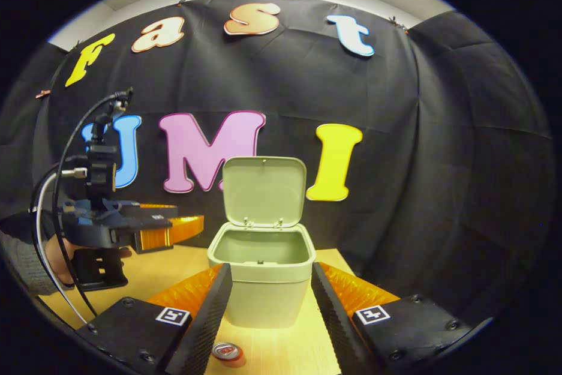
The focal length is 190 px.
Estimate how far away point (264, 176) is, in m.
0.441
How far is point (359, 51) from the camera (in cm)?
48.2
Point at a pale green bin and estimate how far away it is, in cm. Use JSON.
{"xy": [263, 242], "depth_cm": 50.5}
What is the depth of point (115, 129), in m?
0.504
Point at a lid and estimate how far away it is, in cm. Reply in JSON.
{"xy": [263, 180], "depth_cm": 44.4}
